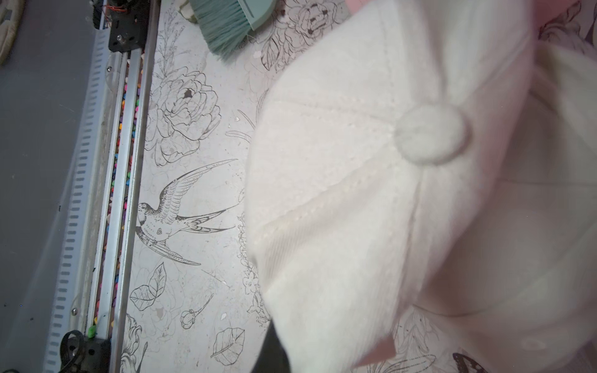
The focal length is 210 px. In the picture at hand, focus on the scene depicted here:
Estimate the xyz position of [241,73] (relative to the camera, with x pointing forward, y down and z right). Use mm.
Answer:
(287, -140, -71)

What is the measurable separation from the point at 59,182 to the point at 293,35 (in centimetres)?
43.4

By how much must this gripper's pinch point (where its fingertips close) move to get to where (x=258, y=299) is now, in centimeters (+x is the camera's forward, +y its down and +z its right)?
(13.9, 7.0, -3.9)

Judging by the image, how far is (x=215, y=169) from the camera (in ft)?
0.903

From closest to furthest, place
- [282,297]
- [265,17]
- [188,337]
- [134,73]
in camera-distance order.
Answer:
[282,297] < [188,337] < [265,17] < [134,73]

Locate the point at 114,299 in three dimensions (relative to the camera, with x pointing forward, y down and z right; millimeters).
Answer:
(290, 150, -247)

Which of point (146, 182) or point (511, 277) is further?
point (146, 182)

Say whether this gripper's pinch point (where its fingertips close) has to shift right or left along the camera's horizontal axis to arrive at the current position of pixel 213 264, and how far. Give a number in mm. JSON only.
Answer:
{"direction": "left", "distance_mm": 98}

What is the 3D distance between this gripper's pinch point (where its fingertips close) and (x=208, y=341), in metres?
0.214

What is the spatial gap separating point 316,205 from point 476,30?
0.073 meters

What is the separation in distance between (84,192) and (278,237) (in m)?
0.414

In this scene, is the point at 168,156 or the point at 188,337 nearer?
the point at 188,337

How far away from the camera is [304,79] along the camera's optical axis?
0.262 ft

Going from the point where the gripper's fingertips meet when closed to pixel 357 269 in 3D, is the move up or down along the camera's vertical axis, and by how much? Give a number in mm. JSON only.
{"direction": "up", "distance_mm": 28}

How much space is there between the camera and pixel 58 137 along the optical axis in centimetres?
36.5

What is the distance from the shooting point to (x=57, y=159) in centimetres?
35.7

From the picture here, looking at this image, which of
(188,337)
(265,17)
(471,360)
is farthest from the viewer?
(265,17)

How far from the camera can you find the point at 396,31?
0.070m

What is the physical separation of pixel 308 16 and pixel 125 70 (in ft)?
1.030

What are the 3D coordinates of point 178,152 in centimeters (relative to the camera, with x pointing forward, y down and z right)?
(29.5, -4.0, -16.1)

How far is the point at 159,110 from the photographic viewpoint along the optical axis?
31.7 centimetres

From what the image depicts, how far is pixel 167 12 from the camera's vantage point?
0.346 m

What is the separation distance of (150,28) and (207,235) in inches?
13.41

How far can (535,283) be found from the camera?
0.087 m

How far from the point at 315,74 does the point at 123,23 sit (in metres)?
0.456

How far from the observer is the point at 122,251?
0.294 m

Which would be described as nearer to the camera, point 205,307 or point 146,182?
point 205,307
